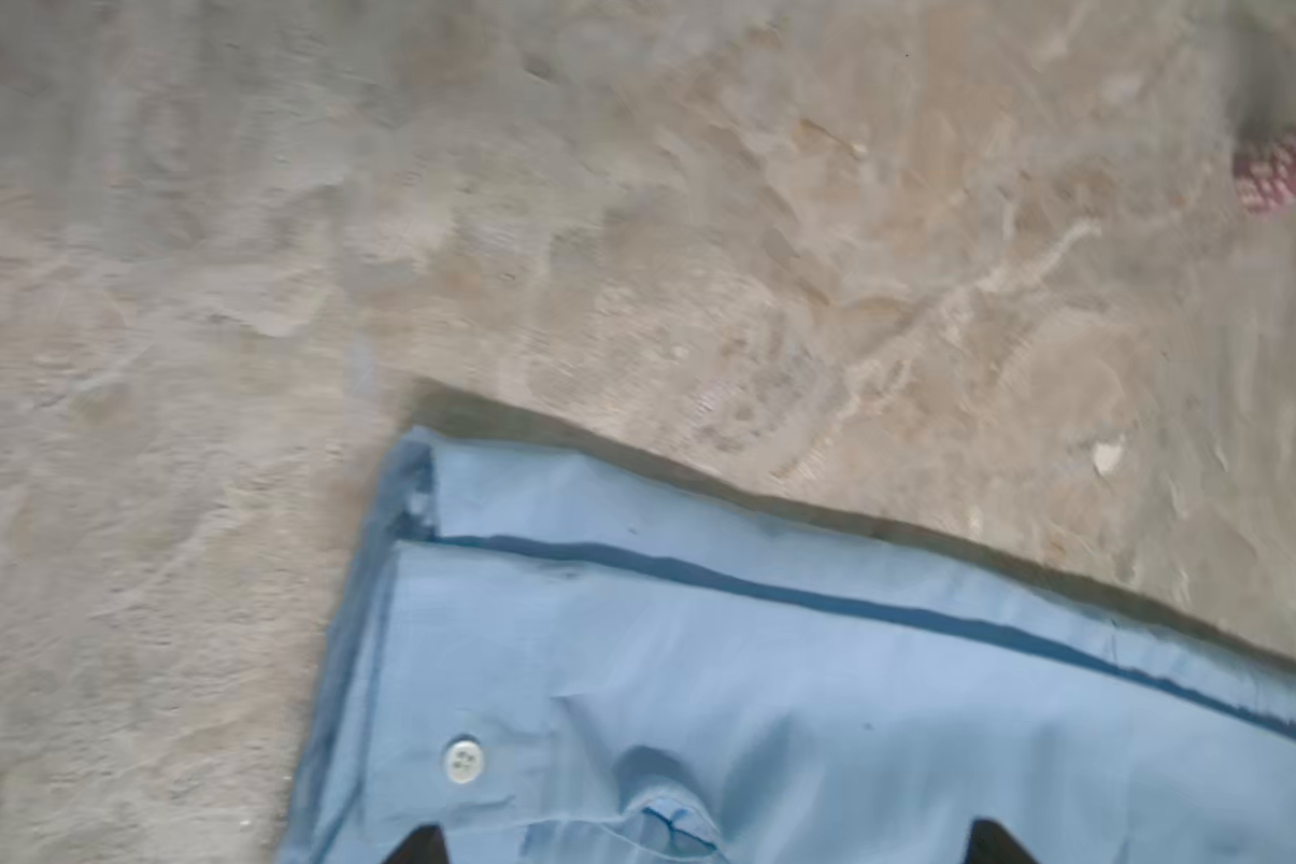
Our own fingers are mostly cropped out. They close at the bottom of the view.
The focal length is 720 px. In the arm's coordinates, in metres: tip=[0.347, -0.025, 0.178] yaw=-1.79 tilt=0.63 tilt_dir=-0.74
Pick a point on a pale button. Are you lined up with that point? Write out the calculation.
Pale button: pixel (459, 758)
Going straight down, the gripper lands at: (535, 632)
Gap right in the image ≈ -0.023 m
Gap up in the image ≈ -0.036 m
Image right, in the arm's axes = (cos(yaw), sin(yaw)) = (cos(-1.79), sin(-1.79)) = (-0.217, -0.976)
Image up, in the arm's axes = (-sin(yaw), cos(yaw)) = (0.976, -0.217)
Move = gap right × image right + gap up × image up = -0.023 × (-0.217, -0.976) + (-0.036) × (0.976, -0.217) = (-0.030, 0.030) m
Target = tip + move = (0.347, -0.025) + (-0.030, 0.030) = (0.317, 0.005) m
Distance to move = √((-0.030)² + 0.030²) = 0.042 m
Lined up (within 0.02 m)? 0.042 ≥ 0.02, so no
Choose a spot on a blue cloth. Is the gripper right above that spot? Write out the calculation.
Blue cloth: pixel (754, 704)
Going straight down, the gripper lands at: (535, 632)
Gap right in the image ≈ 0.084 m
Gap up in the image ≈ -0.032 m
Image right, in the arm's axes = (cos(yaw), sin(yaw)) = (cos(-1.79), sin(-1.79)) = (-0.217, -0.976)
Image up, in the arm's axes = (-sin(yaw), cos(yaw)) = (0.976, -0.217)
Move = gap right × image right + gap up × image up = 0.084 × (-0.217, -0.976) + (-0.032) × (0.976, -0.217) = (-0.049, -0.075) m
Target = tip + move = (0.347, -0.025) + (-0.049, -0.075) = (0.298, -0.100) m
Distance to move = √((-0.049)² + (-0.075)²) = 0.090 m
Lined up (within 0.02 m)? 0.090 ≥ 0.02, so no
